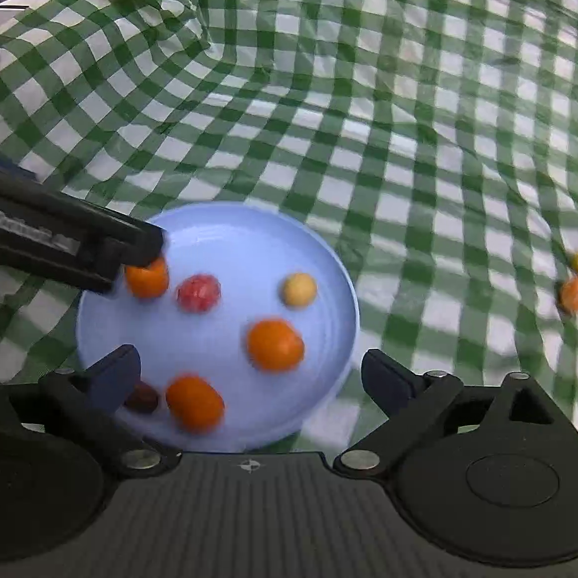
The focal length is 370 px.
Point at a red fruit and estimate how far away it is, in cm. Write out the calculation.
Pixel: (200, 291)
Endpoints: (176, 293), (220, 293)
Span in pixels = 220 - 176 = 44 px
True span ~ 3.2 cm
Depth = focal length * true span / span in pixels = 370 * 3.2 / 44 = 26.9 cm
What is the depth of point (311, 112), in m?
0.452
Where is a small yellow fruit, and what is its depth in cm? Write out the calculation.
Pixel: (300, 288)
Endpoints: (281, 290), (316, 290)
Span in pixels = 316 - 281 = 35 px
True span ~ 2.6 cm
Depth = focal length * true span / span in pixels = 370 * 2.6 / 35 = 27.5 cm
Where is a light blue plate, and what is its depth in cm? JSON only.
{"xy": [250, 248], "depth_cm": 31.1}
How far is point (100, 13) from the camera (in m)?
0.367
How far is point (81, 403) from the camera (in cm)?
7.3
